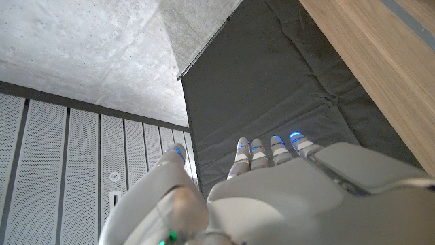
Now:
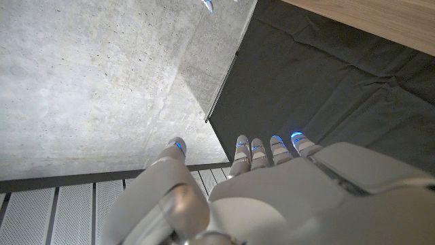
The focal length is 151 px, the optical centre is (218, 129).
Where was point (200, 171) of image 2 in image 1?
[160, 128]
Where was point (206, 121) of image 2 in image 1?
[179, 79]
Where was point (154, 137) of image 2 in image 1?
[115, 73]
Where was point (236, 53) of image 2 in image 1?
[228, 18]
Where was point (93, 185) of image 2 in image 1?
[25, 101]
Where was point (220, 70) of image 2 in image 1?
[206, 29]
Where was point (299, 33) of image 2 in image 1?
[288, 24]
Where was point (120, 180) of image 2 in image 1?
[64, 107]
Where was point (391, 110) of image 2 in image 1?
[324, 124]
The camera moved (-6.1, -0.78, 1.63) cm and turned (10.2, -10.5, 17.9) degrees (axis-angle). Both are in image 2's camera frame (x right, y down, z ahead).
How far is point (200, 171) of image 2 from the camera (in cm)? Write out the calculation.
Same point in image 1: (160, 128)
Lens distortion: small
Corrected for the turn = (160, 128) rotated by (-10.2, 10.5, -17.9) degrees = (195, 167)
Parallax in x = 195 - 200 = -5 px, too small to triangulate
Depth: about 184.5 cm
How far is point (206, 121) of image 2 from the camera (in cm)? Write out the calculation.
Same point in image 1: (179, 79)
Lens distortion: small
Corrected for the turn = (179, 79) rotated by (-10.2, 10.5, -17.9) degrees = (200, 117)
Parallax in x = 200 - 206 = -6 px, too small to triangulate
Depth: about 141.0 cm
